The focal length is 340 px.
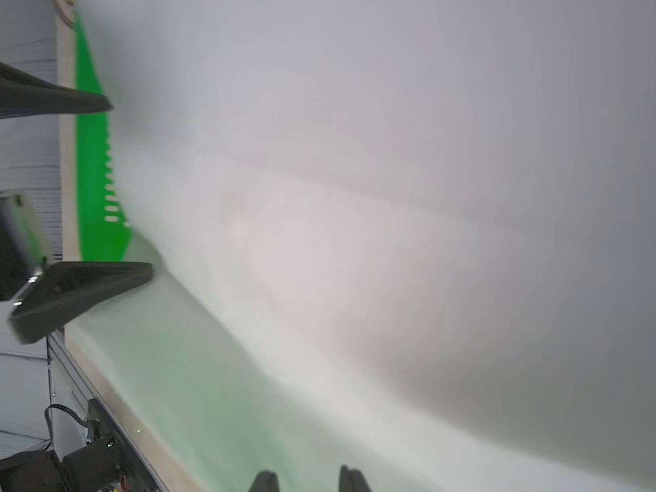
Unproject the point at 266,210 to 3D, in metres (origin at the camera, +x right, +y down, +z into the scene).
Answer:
(-0.022, -0.011, 0.122)

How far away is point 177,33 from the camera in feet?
0.39

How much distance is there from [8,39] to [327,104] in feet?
2.00

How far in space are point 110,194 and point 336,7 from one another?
196mm

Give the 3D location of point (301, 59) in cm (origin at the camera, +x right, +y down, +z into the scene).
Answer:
(-0.7, -4.5, 9.3)

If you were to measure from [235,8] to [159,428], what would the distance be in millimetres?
155

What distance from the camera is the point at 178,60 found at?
12.2 centimetres

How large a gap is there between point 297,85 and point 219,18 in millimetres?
33

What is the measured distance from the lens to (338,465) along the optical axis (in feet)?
0.49

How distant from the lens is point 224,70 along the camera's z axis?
10.9cm

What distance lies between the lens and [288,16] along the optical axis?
9.2 cm

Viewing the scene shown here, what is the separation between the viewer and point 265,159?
4.46 inches

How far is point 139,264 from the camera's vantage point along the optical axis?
0.20 m

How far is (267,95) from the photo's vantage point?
0.10 metres

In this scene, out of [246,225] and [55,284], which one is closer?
[246,225]

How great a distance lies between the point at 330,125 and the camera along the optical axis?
0.307 ft

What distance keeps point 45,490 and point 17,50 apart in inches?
21.23

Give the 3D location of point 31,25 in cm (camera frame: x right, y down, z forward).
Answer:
(-40.7, -27.8, 47.3)
